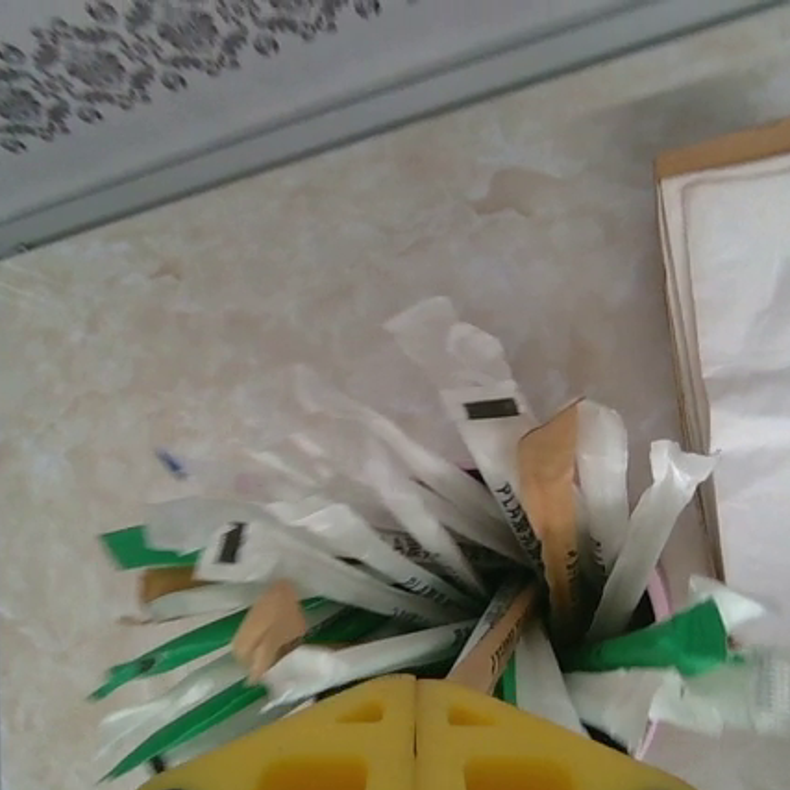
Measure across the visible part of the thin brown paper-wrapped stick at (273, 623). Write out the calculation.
True size: about 1.8 cm
Opposite edges: (238, 659), (297, 600)
Size in pixels = sqrt((297 - 238)^2 + (659 - 600)^2) = 83 px
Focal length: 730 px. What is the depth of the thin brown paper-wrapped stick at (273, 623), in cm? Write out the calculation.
Distance from the camera = focal length * true size / size in pixels = 730 * 1.8 / 83 = 15.8 cm
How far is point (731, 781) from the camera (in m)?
0.313
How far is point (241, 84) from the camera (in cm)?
41.3
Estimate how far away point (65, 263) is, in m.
0.480
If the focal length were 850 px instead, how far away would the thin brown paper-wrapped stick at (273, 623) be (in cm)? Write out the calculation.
Distance from the camera = focal length * true size / size in pixels = 850 * 1.8 / 83 = 18.4 cm
